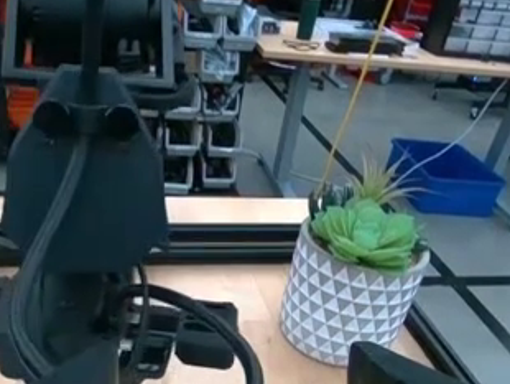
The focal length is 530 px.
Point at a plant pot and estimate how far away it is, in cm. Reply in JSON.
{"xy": [347, 302], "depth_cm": 51.1}
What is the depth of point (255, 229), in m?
0.743
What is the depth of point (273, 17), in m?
2.513
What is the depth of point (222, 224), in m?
0.751
